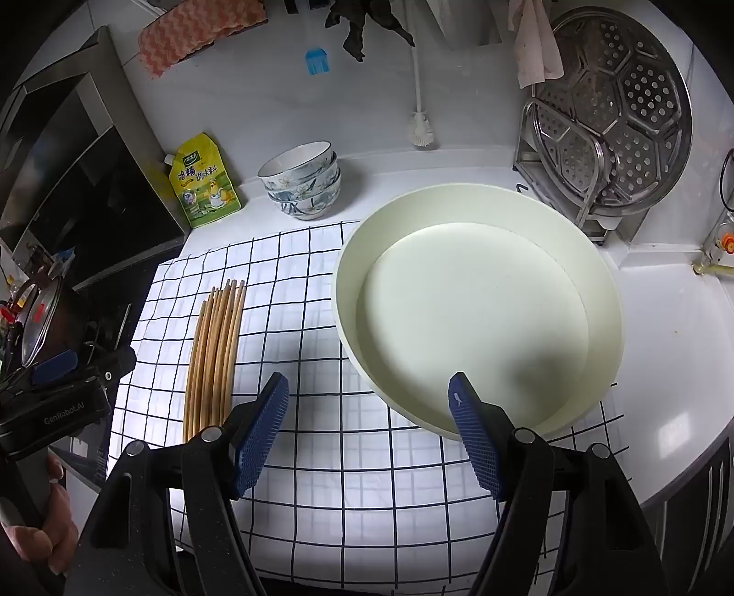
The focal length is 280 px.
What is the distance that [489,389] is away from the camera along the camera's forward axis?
233 mm

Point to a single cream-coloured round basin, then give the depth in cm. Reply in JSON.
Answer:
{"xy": [482, 317], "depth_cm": 27.2}

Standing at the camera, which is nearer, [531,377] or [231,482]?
[231,482]

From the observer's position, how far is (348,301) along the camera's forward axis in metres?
0.272

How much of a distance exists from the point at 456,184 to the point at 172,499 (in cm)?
51.3

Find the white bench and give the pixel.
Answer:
[679,349]

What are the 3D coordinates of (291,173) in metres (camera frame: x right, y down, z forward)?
(-0.100, -0.182, 0.328)

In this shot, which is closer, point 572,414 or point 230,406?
point 572,414

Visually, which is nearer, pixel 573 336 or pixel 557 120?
pixel 573 336

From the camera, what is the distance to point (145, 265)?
0.464 m

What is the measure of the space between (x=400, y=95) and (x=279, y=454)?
1.706ft

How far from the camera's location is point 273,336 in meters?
0.321

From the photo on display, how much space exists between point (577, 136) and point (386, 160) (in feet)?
1.071

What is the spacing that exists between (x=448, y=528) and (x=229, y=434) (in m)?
0.223

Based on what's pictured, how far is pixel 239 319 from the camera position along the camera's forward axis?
0.341 m

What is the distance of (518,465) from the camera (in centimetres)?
6.4

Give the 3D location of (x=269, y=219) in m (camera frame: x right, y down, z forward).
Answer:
(-0.172, -0.162, 0.449)

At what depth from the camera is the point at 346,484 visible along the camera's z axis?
22.6 cm

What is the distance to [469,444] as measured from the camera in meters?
0.088
